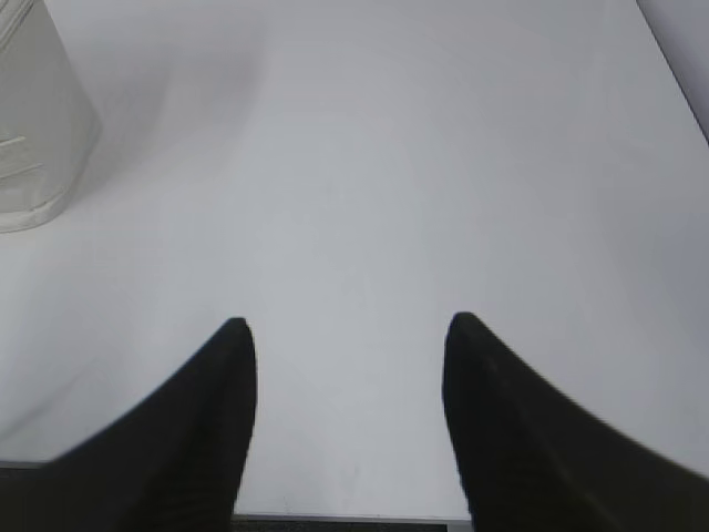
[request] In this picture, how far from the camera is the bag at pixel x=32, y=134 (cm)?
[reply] 35.4
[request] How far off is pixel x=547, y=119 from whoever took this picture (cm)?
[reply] 46.5
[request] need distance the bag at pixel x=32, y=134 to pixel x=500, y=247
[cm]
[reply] 32.0
